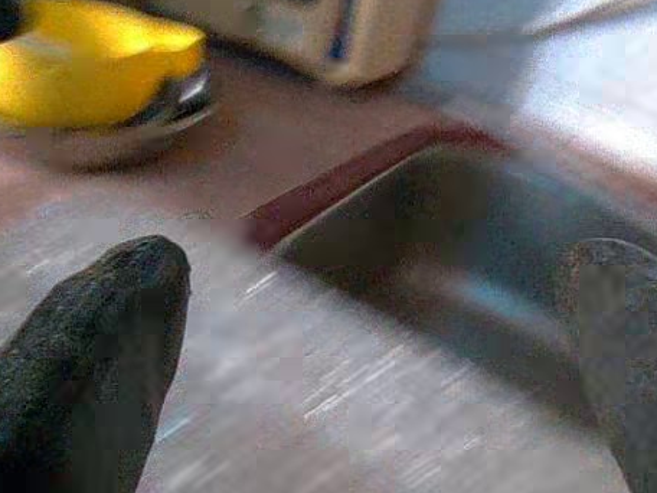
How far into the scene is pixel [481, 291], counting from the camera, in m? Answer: About 0.517 metres from the camera.
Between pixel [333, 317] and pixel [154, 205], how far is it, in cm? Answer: I get 13.8 centimetres.
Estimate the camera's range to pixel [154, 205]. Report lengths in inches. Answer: It's roughly 11.4 inches from the lens.
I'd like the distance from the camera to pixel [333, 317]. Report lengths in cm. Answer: I'd estimate 19.1 centimetres.
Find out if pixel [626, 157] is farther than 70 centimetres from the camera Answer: No.
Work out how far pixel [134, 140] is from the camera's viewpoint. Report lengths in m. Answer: About 0.299 metres from the camera.
